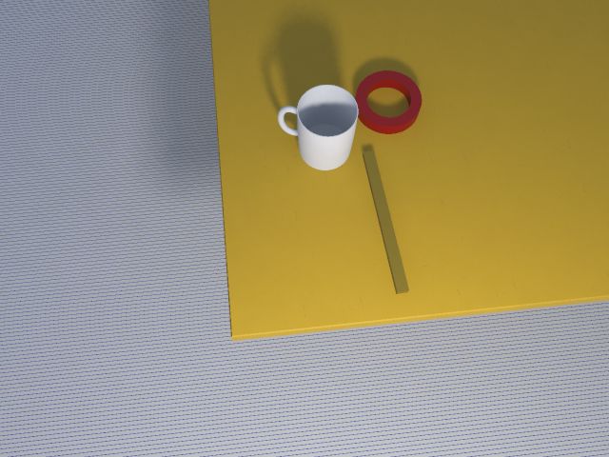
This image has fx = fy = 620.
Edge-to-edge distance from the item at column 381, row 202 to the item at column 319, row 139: 0.02 meters
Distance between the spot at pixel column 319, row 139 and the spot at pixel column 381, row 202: 0.15 meters
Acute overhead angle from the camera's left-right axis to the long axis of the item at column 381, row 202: 80 deg
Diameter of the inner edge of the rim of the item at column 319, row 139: 0.09 meters
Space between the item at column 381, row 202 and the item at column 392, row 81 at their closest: 0.04 meters
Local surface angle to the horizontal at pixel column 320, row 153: 88 deg
